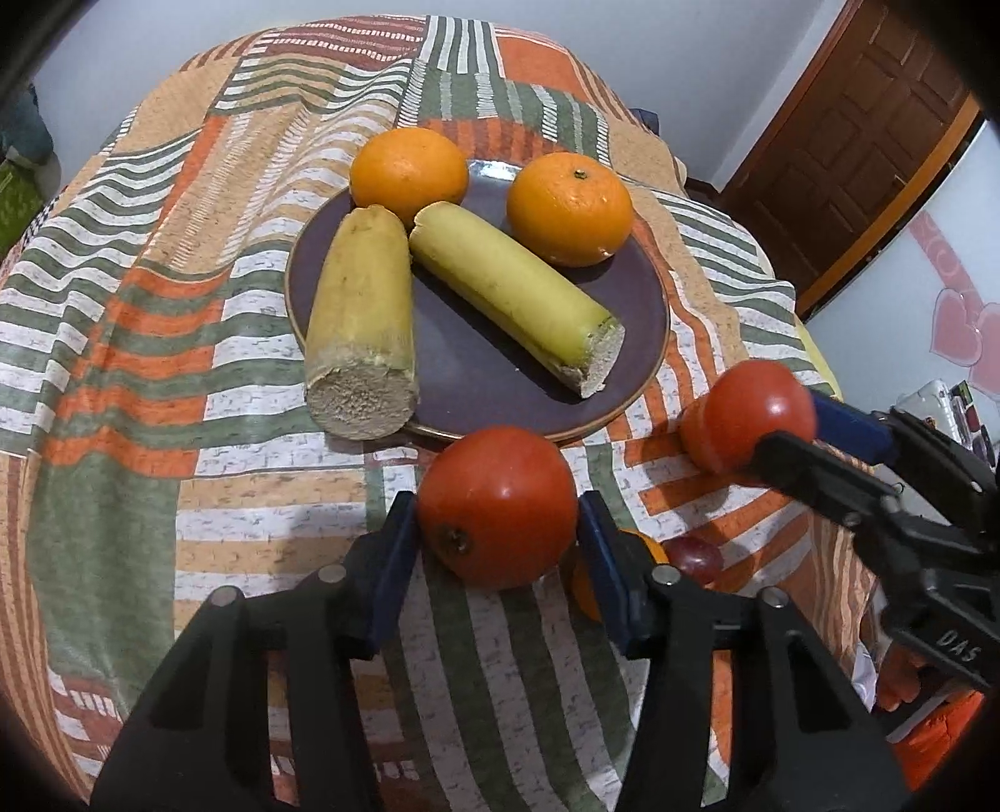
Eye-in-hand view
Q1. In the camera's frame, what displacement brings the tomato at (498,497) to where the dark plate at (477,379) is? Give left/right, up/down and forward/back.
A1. left 0.9 cm, up 3.4 cm, forward 6.4 cm

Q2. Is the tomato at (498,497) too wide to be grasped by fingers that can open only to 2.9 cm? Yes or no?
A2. yes

